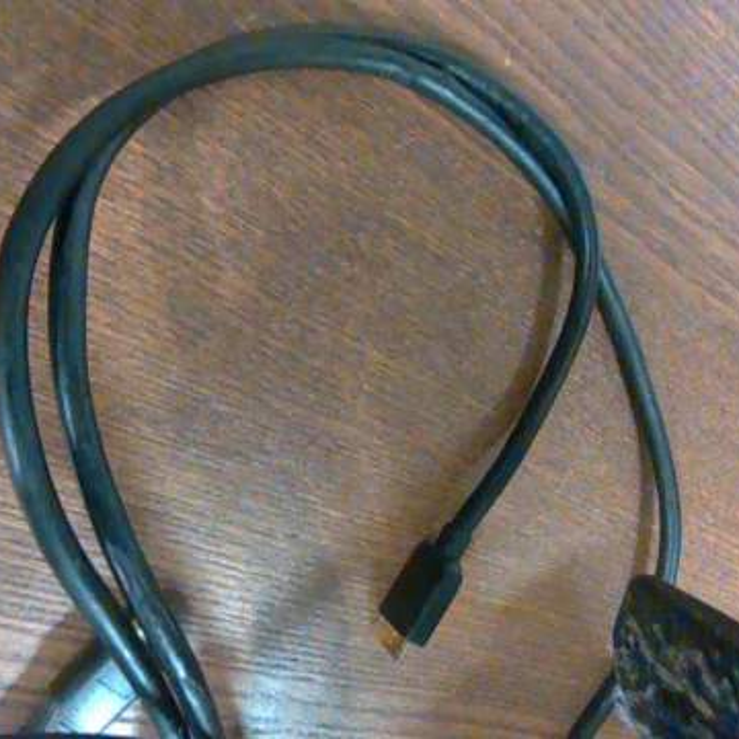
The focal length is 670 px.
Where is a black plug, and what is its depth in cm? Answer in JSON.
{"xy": [423, 588], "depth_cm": 16.5}
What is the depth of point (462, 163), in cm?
15.7
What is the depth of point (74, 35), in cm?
12.3
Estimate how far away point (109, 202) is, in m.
0.13
